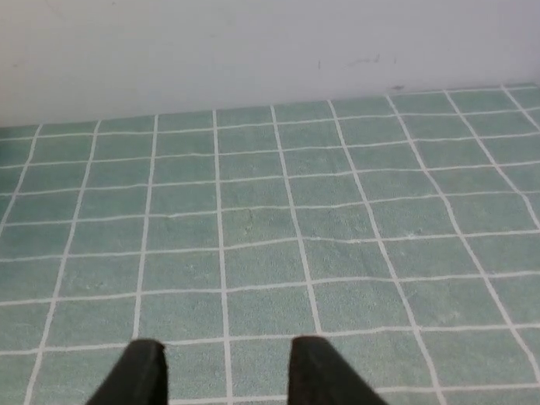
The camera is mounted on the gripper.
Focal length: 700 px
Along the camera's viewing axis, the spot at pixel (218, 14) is 20.8 in out.
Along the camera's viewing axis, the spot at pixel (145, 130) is 21.7 in out.
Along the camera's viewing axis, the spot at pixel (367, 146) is 20.2 in out.
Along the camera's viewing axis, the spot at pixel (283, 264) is 15.8 in out.
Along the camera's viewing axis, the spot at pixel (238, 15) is 20.9 in out.
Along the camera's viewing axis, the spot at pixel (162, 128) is 21.7 in out.
